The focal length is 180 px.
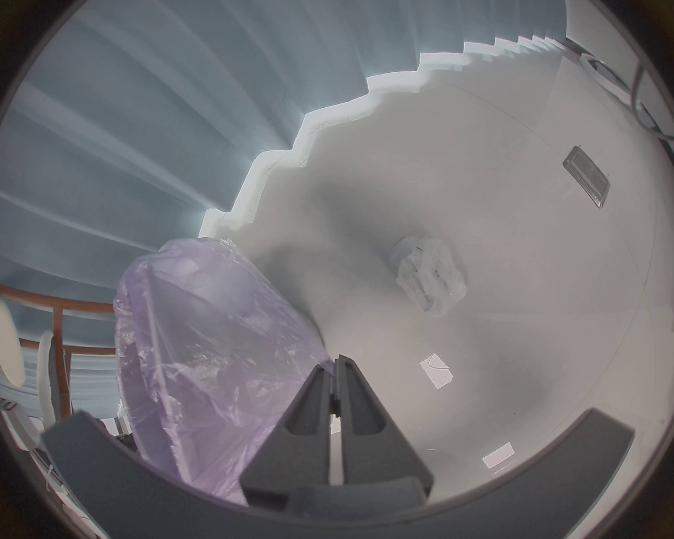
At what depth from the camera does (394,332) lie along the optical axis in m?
0.251

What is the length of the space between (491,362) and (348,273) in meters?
0.248

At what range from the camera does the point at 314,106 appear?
374 mm

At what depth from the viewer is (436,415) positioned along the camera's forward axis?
192 mm

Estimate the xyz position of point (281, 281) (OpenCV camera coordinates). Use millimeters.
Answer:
(-105, 23, 343)

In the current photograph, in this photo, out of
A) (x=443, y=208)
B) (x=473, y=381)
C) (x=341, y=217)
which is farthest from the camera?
(x=341, y=217)

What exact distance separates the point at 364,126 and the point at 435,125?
0.157 m

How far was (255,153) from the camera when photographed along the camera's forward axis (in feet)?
1.367

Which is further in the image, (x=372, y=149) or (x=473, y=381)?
(x=372, y=149)

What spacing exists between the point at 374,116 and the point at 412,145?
0.473ft

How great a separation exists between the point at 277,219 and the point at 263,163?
211mm

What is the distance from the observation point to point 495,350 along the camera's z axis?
0.185 metres

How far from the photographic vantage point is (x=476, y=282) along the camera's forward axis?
0.220 meters

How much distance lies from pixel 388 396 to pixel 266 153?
59.0 cm

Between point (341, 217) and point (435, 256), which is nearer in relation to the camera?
point (435, 256)

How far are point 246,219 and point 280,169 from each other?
149 mm

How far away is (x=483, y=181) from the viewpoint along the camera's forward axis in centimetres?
24.0

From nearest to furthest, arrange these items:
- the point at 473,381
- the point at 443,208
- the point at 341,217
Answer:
the point at 473,381
the point at 443,208
the point at 341,217

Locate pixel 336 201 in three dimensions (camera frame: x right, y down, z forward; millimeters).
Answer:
(0, -128, 334)

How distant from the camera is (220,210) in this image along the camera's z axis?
399 mm

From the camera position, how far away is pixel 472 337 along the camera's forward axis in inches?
7.99

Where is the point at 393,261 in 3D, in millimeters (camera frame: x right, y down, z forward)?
(80, -12, 256)
